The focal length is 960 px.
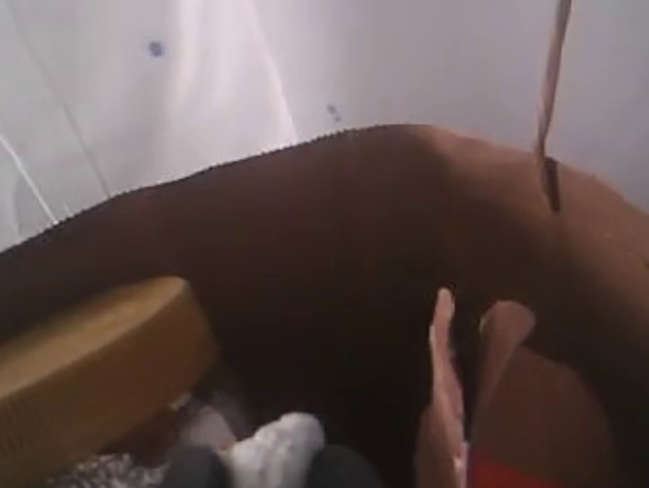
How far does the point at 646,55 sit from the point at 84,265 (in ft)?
1.228

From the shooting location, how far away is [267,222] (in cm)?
30.1

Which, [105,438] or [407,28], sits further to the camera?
[407,28]

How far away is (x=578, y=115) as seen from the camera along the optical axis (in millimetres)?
564

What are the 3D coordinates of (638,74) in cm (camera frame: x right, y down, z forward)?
(16.9, -9.2, 54.2)

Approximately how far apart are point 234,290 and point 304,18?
0.985ft

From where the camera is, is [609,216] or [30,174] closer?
[609,216]

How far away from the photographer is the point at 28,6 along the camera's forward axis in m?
0.588

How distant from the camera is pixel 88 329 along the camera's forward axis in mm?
222

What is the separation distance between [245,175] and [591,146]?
335mm

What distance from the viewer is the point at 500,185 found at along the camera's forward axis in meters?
0.284

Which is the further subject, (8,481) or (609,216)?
(609,216)

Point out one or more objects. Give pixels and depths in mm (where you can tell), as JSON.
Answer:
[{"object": "bag", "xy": [368, 234], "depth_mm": 314}, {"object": "small white carton", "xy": [280, 446]}, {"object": "gold-lidded clear jar", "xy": [20, 395]}]

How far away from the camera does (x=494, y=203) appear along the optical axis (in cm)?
28.7

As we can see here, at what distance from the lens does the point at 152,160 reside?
64.9 cm

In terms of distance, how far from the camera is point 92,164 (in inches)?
26.01

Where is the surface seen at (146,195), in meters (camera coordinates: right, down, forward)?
(-0.052, -0.014, 0.277)

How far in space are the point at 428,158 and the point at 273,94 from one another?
0.309m
